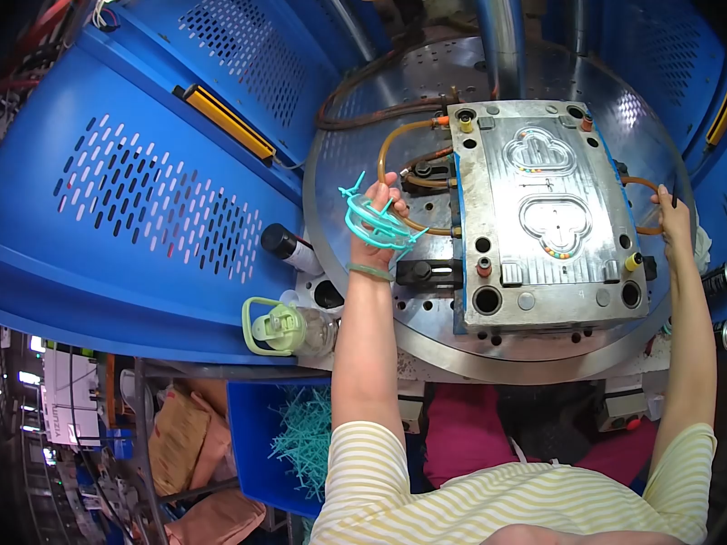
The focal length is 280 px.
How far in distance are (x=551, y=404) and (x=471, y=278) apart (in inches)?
36.52

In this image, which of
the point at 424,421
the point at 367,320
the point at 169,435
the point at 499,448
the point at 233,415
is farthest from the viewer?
the point at 169,435

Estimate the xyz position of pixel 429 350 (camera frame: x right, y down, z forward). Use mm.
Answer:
(116, 137, 469)

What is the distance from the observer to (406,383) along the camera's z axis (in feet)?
2.11

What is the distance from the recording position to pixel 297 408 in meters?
1.02

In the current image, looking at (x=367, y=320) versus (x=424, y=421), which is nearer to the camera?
(x=367, y=320)

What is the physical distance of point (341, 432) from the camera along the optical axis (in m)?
0.30

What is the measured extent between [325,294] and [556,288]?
1.711ft

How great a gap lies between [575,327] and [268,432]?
1156 millimetres

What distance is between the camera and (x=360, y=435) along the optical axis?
27.9cm

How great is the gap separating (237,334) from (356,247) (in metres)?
0.30

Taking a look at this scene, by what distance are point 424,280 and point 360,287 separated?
11.9 cm

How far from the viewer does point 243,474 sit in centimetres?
87.3

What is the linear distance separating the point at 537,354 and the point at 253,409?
1091 millimetres

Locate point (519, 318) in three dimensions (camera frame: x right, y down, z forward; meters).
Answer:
(0.173, 0.050, 0.272)

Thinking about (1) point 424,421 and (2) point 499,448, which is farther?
(1) point 424,421

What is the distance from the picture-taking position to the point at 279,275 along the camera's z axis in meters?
0.72

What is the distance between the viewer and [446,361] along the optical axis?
17.81 inches

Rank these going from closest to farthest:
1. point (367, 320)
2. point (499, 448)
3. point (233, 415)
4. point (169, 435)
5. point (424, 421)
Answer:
1. point (367, 320)
2. point (499, 448)
3. point (424, 421)
4. point (233, 415)
5. point (169, 435)

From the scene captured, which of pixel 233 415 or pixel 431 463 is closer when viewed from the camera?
pixel 431 463

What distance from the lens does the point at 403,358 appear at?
591 mm

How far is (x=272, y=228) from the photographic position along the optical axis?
569 millimetres

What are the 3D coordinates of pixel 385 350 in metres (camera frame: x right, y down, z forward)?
(0.030, 0.108, 0.375)
